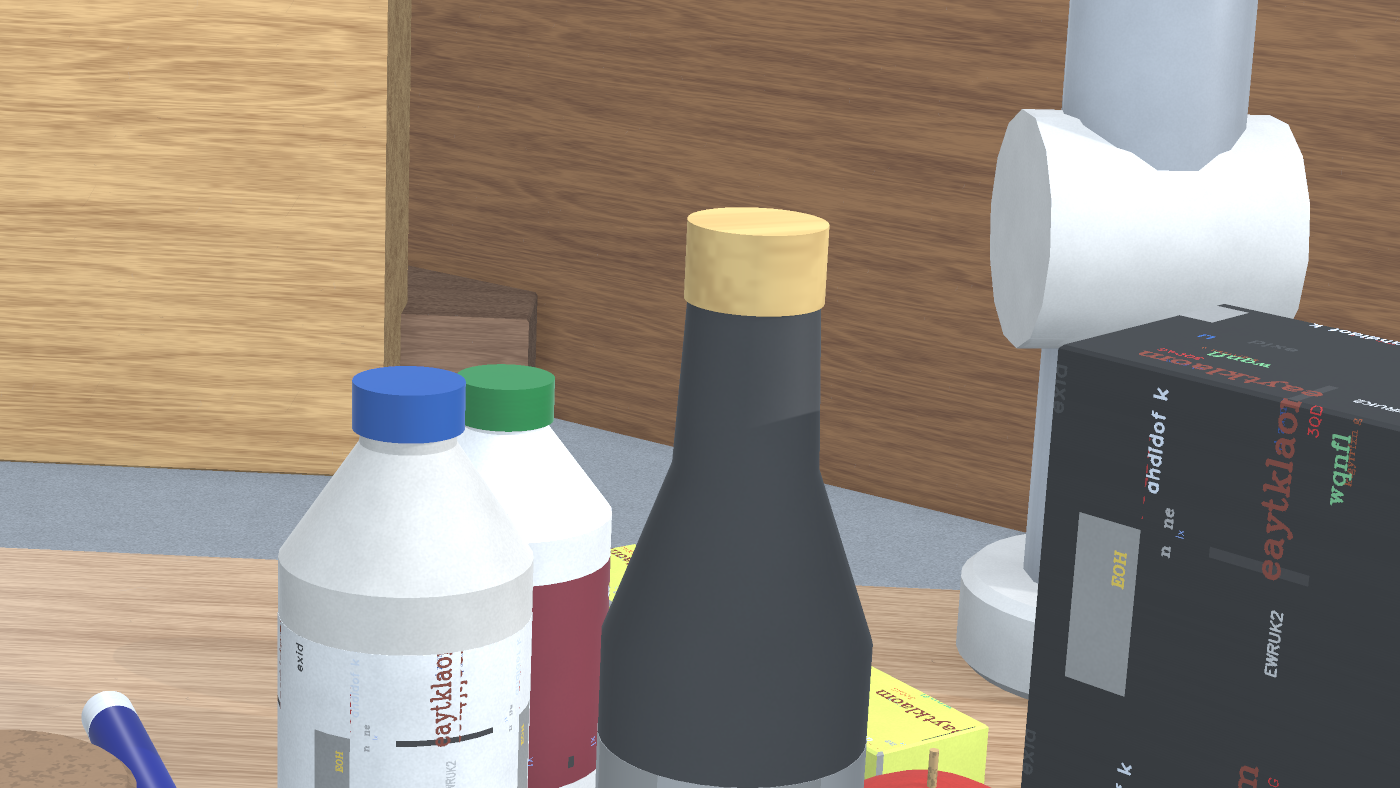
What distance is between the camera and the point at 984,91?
3526 mm

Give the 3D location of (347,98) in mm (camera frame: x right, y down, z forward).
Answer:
(-509, -427, 3586)

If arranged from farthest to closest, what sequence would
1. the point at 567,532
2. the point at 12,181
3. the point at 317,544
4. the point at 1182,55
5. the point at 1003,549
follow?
the point at 12,181 > the point at 1003,549 > the point at 1182,55 > the point at 567,532 > the point at 317,544

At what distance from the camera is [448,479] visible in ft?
2.14

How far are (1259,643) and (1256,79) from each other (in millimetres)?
2919

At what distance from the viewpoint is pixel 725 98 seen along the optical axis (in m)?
3.78

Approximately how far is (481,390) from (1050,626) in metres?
0.27

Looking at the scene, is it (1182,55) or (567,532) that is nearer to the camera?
(567,532)

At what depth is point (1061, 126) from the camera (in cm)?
85.3

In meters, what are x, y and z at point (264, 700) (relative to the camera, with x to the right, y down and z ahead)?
(-0.150, 0.106, 0.855)

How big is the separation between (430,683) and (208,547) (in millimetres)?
2826

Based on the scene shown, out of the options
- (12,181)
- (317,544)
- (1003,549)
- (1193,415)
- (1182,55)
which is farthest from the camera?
(12,181)

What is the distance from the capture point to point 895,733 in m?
0.76

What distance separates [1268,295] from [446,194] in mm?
3360

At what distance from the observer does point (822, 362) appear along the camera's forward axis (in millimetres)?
3774

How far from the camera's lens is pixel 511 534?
66.5cm

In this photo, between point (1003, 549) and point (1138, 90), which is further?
point (1003, 549)

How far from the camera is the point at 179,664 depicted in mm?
883

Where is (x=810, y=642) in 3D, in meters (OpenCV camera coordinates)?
(0.023, 0.052, 0.524)

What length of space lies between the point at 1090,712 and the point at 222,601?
51.0 cm

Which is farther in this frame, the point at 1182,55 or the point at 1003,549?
the point at 1003,549

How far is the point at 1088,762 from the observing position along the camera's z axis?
51.1 cm

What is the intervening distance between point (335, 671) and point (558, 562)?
0.359 ft
